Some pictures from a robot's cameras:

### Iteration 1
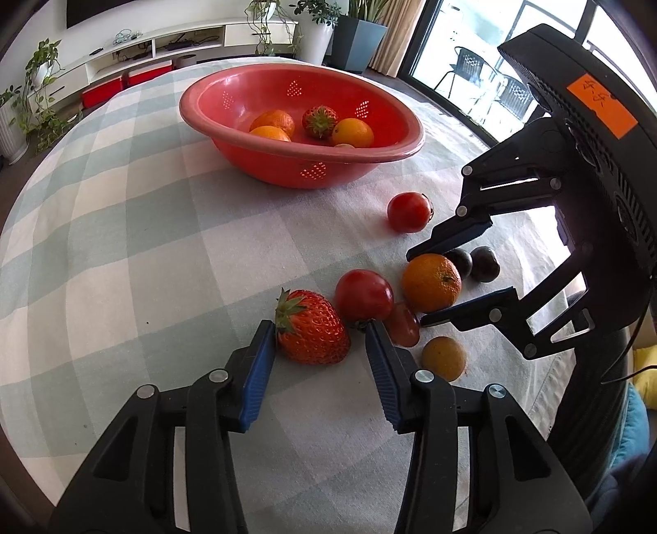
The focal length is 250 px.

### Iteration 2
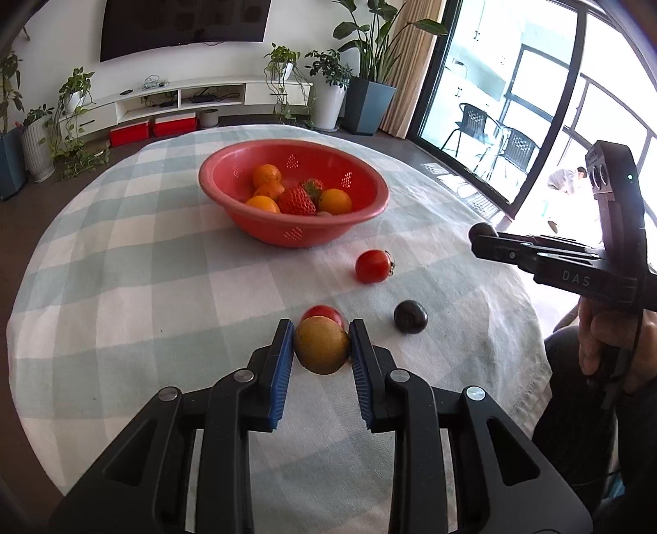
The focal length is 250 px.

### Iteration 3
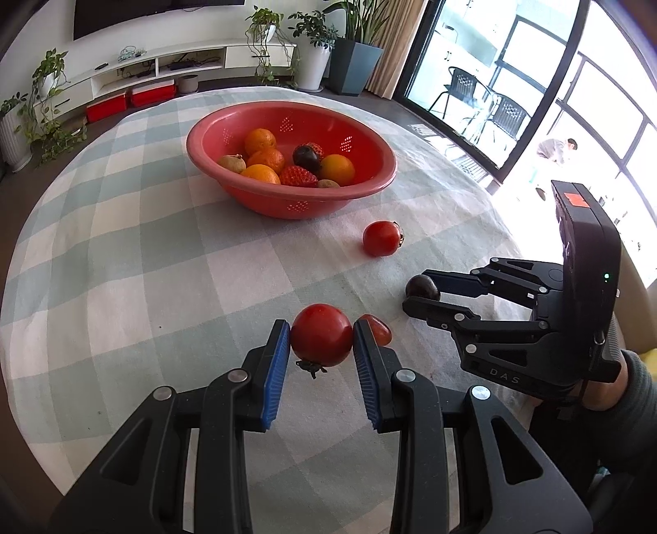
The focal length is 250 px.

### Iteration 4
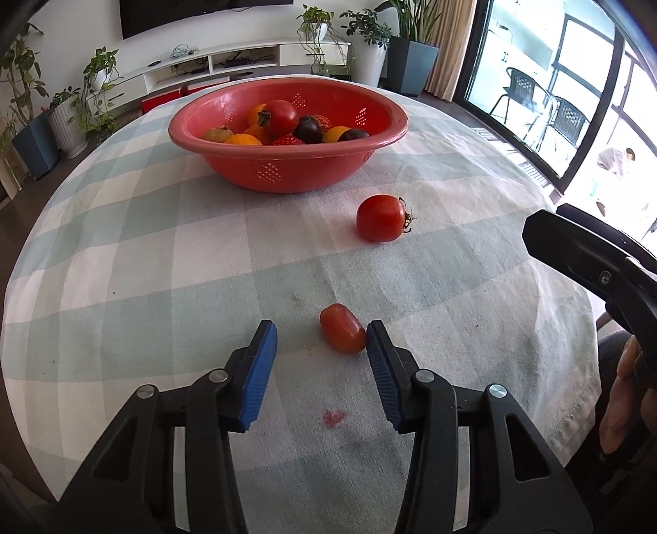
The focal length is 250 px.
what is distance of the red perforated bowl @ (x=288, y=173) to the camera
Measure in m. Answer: 0.161 meters.
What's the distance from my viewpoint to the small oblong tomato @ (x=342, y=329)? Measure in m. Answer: 0.122 meters.
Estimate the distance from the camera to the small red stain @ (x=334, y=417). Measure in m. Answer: 0.109 meters.
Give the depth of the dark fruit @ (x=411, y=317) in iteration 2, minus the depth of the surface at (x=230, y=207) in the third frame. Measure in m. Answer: -0.030 meters.
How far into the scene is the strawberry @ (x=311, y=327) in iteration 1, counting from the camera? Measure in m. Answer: 0.114 meters.
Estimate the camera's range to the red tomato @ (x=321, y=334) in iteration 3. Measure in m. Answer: 0.115 meters.
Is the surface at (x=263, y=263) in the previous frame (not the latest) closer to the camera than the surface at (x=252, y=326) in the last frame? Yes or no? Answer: No.
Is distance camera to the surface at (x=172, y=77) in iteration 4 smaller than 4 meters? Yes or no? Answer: Yes.
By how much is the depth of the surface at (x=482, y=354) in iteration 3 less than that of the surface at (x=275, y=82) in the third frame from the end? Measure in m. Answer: 1.605 meters.
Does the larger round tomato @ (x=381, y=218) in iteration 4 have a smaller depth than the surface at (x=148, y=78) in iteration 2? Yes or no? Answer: Yes.
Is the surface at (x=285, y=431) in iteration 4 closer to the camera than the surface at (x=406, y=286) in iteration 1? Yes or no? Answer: Yes.
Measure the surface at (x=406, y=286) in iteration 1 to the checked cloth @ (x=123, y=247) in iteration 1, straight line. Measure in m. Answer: 0.193 meters.
